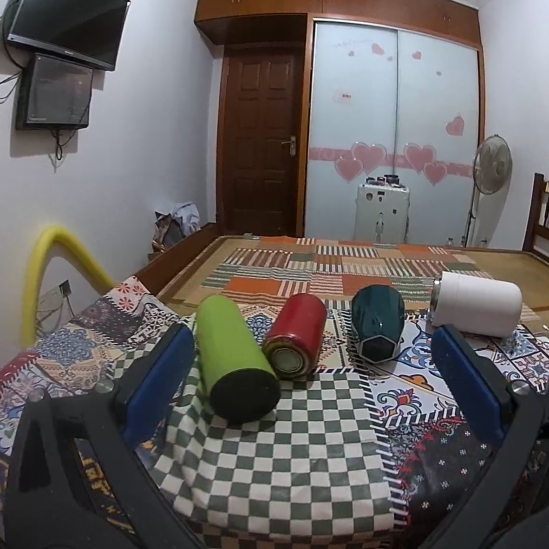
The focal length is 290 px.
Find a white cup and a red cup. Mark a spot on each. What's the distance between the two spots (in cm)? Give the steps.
White cup: at (480, 308), depth ≈ 33.4 cm
Red cup: at (296, 338), depth ≈ 27.2 cm
Offset across the image ≈ 24.4 cm
Depth offset = 33.4 - 27.2 = 6.2 cm
Straight-line distance = √(offset across the image² + depth offset²) = √(24.4² + 6.2²) = 25.2 cm
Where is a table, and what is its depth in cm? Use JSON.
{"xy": [276, 470], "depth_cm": 17.0}
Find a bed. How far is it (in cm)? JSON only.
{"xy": [359, 261], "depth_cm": 120.2}
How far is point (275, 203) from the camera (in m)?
2.868
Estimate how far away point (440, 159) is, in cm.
212.5
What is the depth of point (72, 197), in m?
0.947
